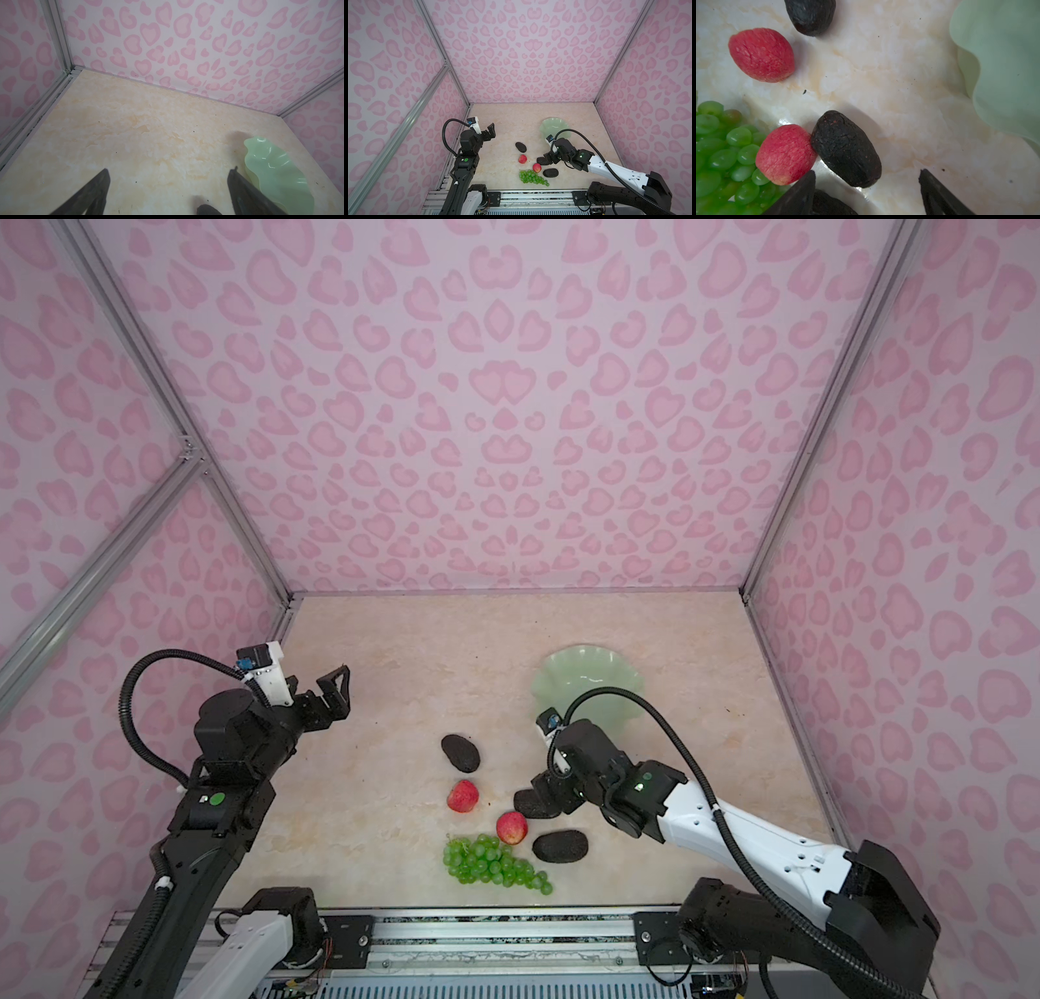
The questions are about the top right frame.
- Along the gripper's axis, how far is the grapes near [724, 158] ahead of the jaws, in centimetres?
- 2 centimetres
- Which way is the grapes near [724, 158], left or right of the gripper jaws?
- left
